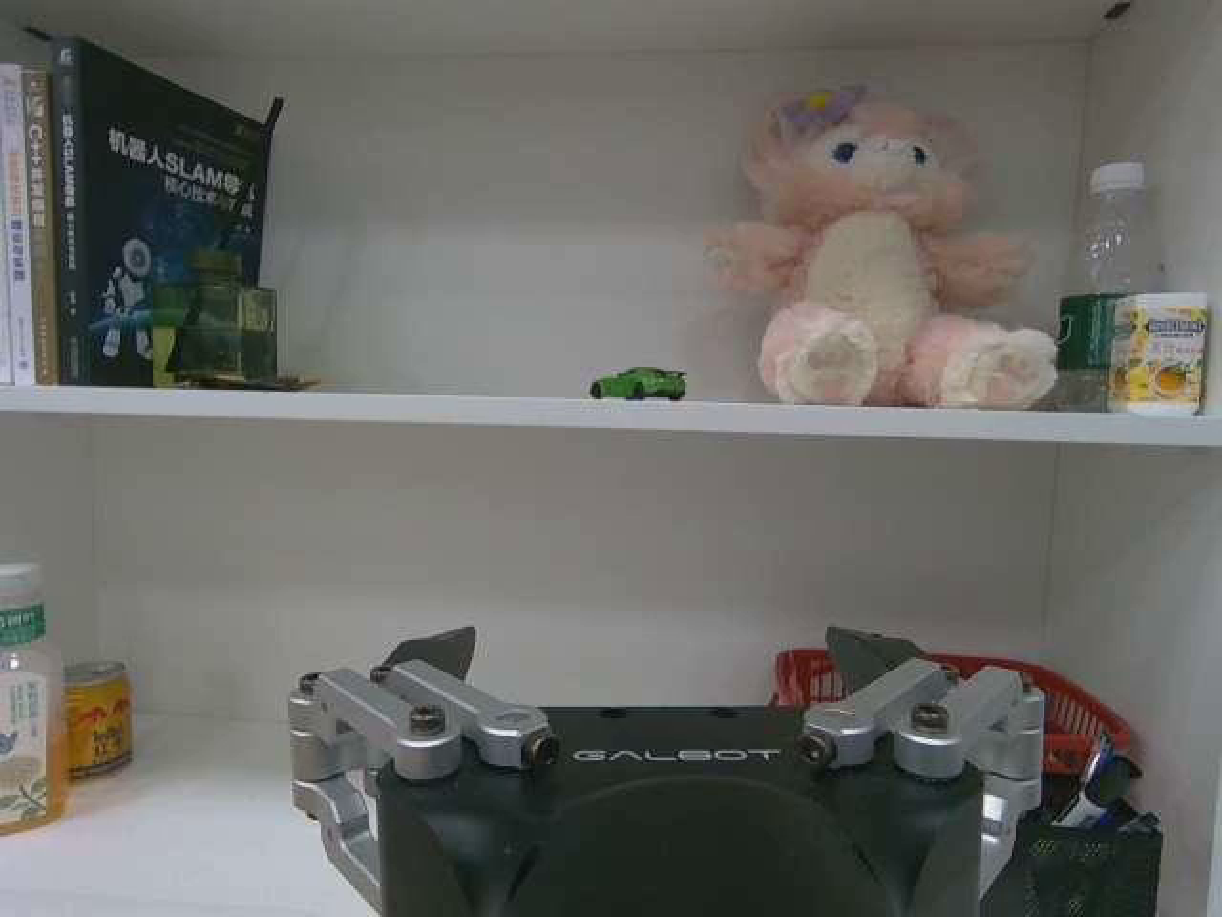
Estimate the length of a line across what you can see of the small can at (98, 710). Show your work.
Actual size ≈ 9.6 cm
Opposite edges: (96, 661), (102, 772)
Size in pixels = √((102 − 96)² + (772 − 661)²) = 111 px
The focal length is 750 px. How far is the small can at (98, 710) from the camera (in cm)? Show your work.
Distance from the camera = focal length × actual size / size in pixels = 750 × 9.6 / 111 = 64.9 cm
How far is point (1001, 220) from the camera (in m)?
0.67
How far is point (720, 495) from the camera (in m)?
0.72
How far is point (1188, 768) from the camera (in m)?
0.50
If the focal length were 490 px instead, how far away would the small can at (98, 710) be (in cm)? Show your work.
Distance from the camera = focal length × actual size / size in pixels = 490 × 9.6 / 111 = 42.4 cm
